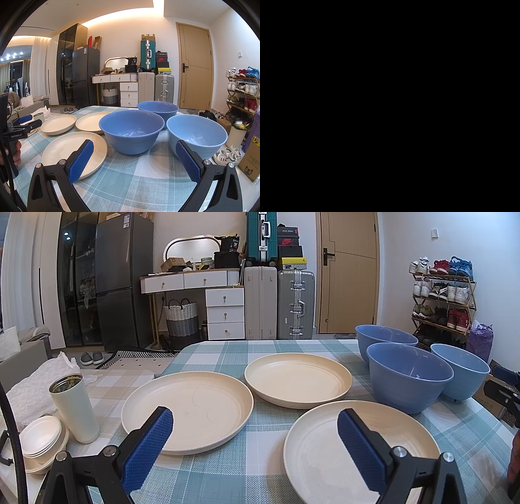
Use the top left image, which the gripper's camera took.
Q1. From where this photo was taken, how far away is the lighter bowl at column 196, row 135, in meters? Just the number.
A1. 0.276

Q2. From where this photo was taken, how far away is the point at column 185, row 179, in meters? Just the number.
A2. 0.172

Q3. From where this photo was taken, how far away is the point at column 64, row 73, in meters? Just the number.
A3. 2.317

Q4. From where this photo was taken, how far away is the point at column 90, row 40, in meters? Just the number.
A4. 2.114

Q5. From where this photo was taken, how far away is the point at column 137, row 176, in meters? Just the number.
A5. 0.194

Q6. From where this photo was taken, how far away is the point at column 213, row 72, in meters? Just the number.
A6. 1.887

